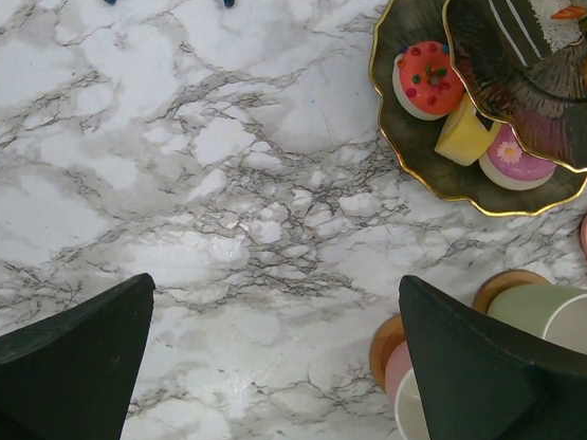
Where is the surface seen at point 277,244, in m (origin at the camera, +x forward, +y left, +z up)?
(0.397, 0.015, -0.024)

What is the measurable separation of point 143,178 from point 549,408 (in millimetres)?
384

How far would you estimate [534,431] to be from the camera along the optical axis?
0.066 m

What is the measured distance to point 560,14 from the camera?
0.810 ft

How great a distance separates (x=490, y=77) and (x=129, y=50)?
1.046 feet

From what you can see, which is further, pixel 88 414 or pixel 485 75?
pixel 485 75

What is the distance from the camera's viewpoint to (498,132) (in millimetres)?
364

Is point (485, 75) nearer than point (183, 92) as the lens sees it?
Yes

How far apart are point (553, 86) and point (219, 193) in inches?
11.05

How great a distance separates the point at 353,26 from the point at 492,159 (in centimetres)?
18.2

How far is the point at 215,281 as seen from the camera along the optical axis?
1.292 ft

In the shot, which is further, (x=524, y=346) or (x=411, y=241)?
(x=411, y=241)

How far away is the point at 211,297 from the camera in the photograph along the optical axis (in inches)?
15.47

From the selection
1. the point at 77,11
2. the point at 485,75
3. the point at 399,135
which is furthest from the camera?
the point at 77,11

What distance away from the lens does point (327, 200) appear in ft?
1.313

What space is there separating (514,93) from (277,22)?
23.4cm

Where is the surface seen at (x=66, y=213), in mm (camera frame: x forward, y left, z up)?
(390, 215, 6)

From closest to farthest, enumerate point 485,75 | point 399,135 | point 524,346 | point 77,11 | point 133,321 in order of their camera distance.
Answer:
1. point 524,346
2. point 133,321
3. point 485,75
4. point 399,135
5. point 77,11

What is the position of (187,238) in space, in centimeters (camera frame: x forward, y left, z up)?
(39.4, 10.0, -1.8)

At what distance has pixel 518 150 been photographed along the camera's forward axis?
35.9 cm

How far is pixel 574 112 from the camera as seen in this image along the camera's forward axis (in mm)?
278

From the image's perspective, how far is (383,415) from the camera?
39.6 centimetres

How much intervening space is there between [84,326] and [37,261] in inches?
13.61
